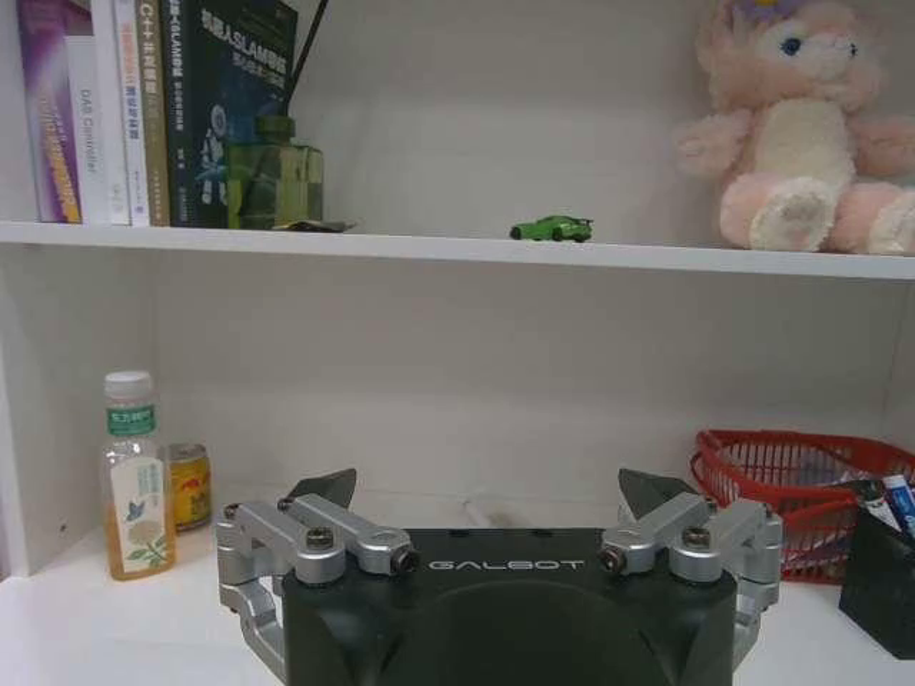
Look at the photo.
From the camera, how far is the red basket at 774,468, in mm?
Roughly 730 mm.
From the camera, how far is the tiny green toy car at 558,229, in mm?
Roughly 511 mm.
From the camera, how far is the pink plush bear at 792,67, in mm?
Roughly 543 mm.
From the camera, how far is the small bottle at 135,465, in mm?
Roughly 537 mm.
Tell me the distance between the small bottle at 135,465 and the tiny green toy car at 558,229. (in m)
Around 0.458 m.
